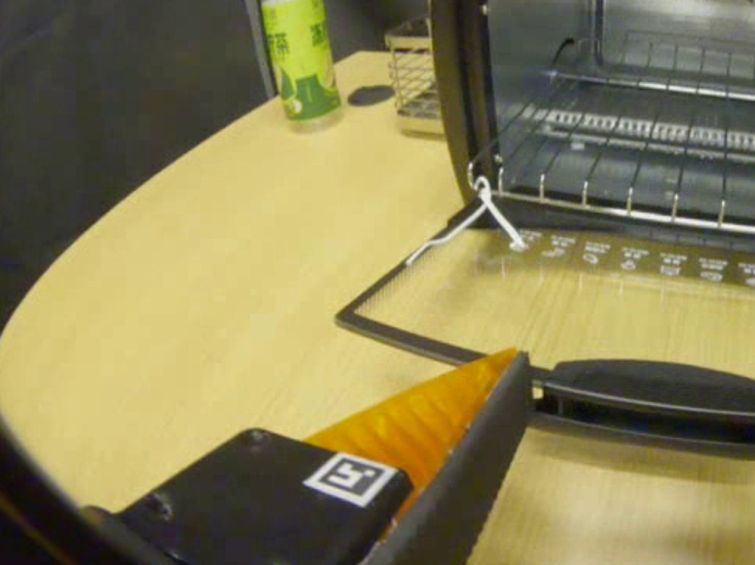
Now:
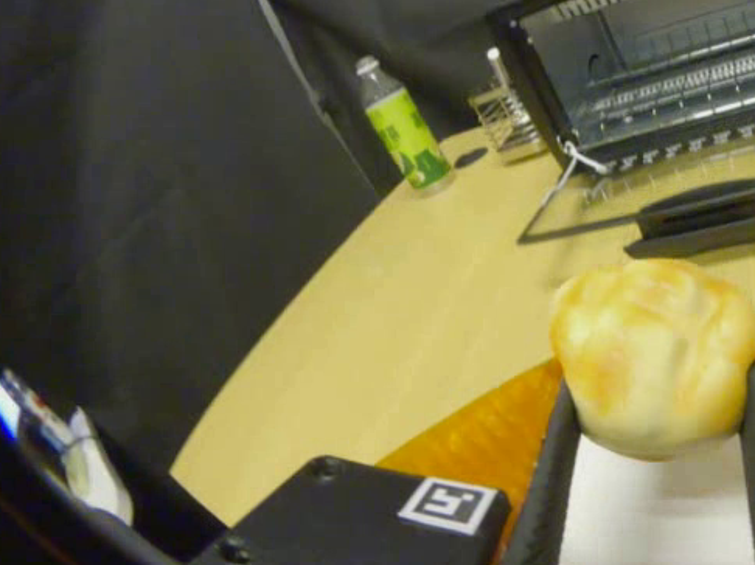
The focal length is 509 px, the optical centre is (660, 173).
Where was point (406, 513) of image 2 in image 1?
on the gripper
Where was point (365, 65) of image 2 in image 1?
out of view
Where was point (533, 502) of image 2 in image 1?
on the gripper
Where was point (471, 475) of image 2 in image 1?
on the gripper
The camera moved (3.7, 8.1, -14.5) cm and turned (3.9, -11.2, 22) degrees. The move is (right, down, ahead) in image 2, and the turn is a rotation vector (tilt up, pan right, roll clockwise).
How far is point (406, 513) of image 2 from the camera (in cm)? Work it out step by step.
Same point in image 1: it moves with the camera, so can't triangulate
Depth by eye ≈ 5.5 cm
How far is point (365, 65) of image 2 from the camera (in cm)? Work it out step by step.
Same point in image 1: out of view, so can't triangulate
Depth by eye ≈ 52.0 cm
